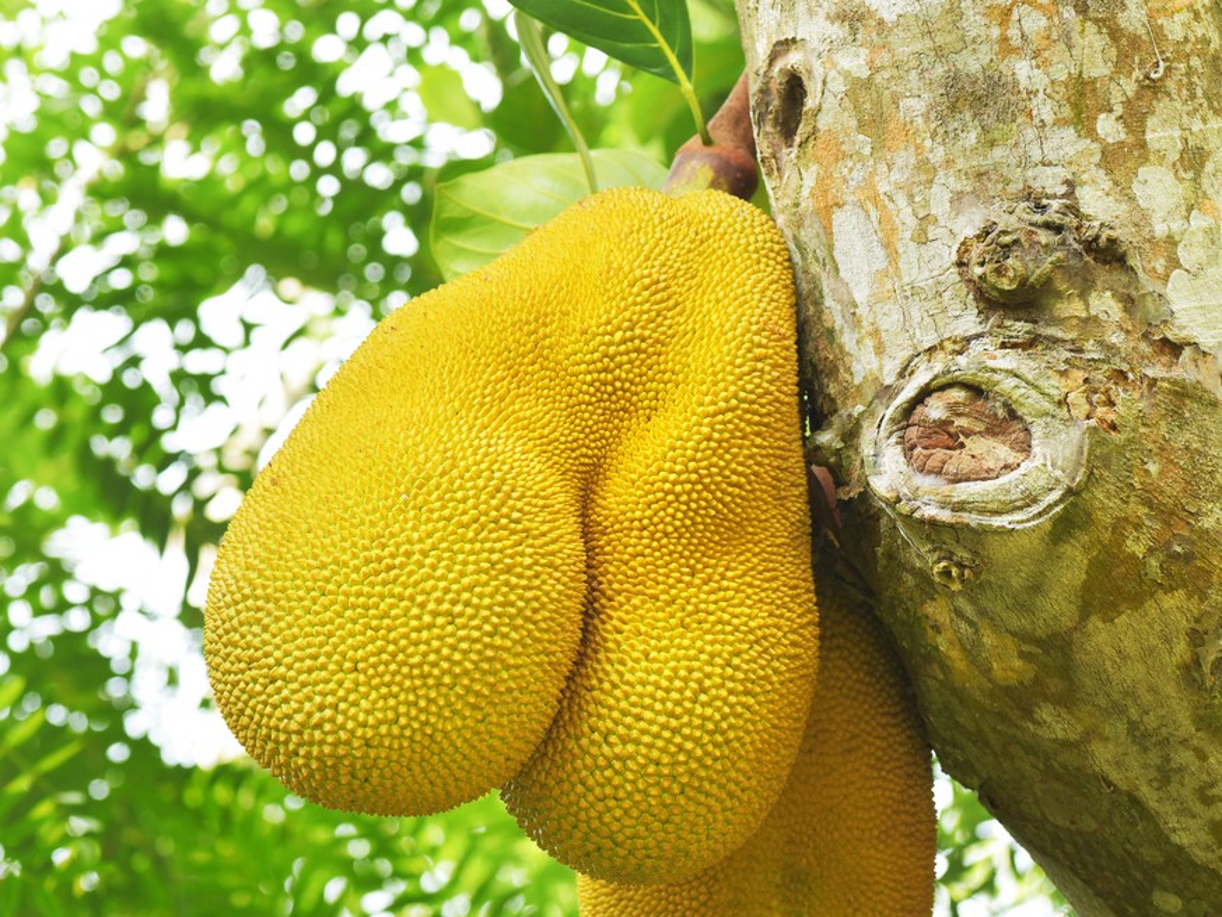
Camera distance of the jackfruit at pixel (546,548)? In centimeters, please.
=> Its depth is about 85.4 centimeters.
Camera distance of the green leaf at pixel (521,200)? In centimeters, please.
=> Its depth is about 113.6 centimeters.
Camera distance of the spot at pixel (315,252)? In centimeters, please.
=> Its depth is about 149.6 centimeters.
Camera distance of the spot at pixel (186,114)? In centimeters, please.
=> Its depth is about 150.3 centimeters.
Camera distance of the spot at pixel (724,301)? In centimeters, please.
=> Its depth is about 89.8 centimeters.
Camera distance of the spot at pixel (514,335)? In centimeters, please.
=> Its depth is about 91.0 centimeters.
